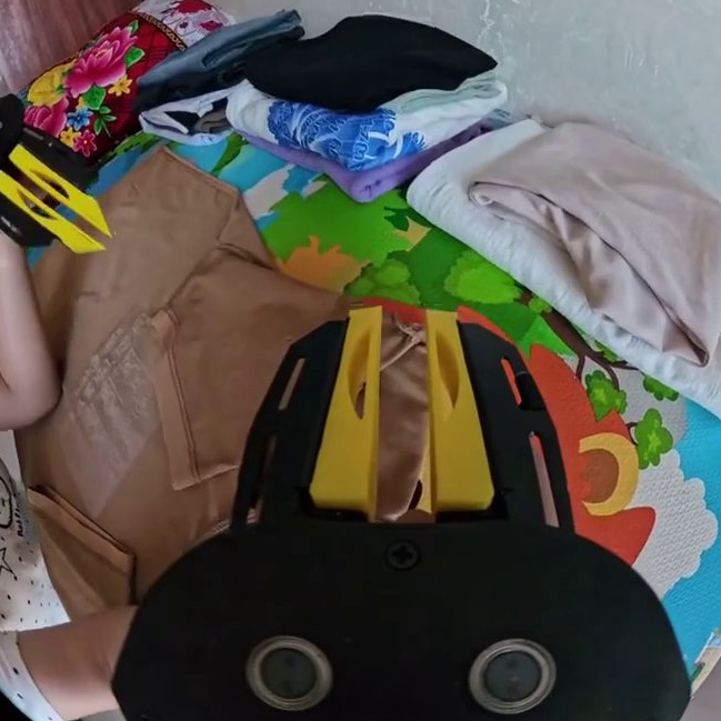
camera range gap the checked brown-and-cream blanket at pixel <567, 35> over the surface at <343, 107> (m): no checked brown-and-cream blanket in this image
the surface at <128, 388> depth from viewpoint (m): 0.33
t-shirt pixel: <199, 306>
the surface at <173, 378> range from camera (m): 0.32
